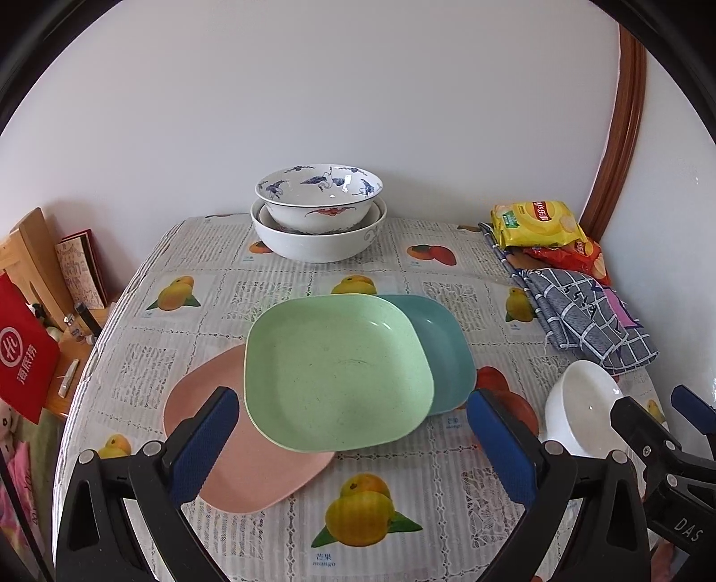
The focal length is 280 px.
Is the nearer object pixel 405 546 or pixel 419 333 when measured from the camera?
pixel 405 546

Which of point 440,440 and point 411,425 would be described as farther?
point 440,440

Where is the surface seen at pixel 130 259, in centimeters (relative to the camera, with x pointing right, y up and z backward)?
(-55.2, 12.9, -51.0)

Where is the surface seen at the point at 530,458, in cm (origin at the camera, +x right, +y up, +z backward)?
(5.2, -4.3, -6.0)

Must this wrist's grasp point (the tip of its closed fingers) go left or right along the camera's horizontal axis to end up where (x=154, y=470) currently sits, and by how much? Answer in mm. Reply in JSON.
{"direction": "left", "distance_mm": 55}

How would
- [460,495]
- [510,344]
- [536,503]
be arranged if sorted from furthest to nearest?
[510,344]
[460,495]
[536,503]

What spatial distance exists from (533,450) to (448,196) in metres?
0.524

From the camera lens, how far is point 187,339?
0.277 m

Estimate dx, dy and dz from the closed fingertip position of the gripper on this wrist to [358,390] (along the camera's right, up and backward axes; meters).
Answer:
(0.005, -0.030, -0.093)

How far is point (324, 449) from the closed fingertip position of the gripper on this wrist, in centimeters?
6.4

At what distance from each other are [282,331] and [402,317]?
109 mm

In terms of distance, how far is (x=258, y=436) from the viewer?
0.692ft

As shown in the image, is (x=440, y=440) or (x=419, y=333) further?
(x=419, y=333)

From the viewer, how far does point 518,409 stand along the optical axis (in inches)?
8.66

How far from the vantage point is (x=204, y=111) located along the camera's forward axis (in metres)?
0.337

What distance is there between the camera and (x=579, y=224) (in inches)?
20.76

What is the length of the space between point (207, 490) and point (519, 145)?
708mm

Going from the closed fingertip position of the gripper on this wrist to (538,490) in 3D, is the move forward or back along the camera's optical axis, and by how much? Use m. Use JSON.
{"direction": "back", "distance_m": 0.081}

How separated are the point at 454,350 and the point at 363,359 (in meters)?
0.105

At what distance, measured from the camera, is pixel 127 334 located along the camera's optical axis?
26.9cm

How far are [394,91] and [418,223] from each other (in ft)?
0.842

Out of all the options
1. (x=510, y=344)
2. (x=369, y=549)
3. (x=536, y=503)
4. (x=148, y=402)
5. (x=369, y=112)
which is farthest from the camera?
(x=369, y=112)

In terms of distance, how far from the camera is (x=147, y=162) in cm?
37.3

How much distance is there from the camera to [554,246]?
0.410 metres

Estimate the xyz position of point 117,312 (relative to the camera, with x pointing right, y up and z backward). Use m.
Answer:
(-0.342, -0.001, -0.291)

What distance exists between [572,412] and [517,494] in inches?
11.50

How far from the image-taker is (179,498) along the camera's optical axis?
0.053m
